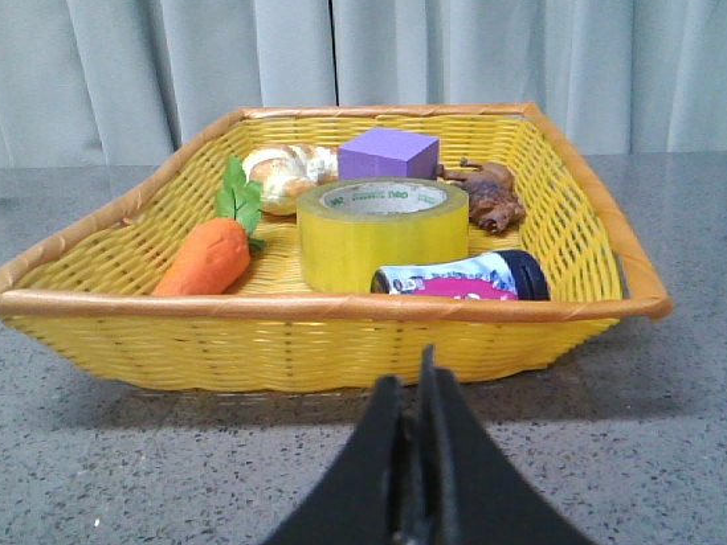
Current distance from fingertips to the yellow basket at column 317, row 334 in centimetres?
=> 15.4 centimeters
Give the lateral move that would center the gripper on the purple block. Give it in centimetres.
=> left: 1.7 centimeters
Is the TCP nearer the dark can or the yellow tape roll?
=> the dark can
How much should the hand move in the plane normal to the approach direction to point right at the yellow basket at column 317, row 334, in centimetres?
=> left: 3.9 centimeters and down: 5.6 centimeters
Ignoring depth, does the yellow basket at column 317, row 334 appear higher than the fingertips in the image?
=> yes
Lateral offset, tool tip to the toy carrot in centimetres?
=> left: 12.2 centimeters
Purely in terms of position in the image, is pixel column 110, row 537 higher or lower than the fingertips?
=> lower
